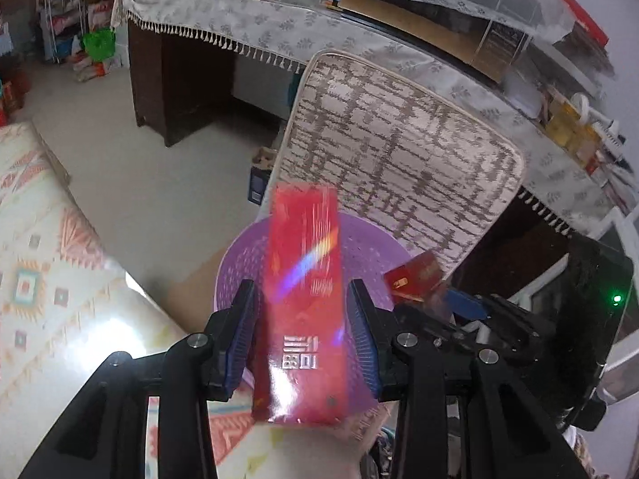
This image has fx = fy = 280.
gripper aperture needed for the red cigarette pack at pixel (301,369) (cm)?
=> 3.6 cm.
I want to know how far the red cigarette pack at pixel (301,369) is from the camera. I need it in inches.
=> 4.2 in.
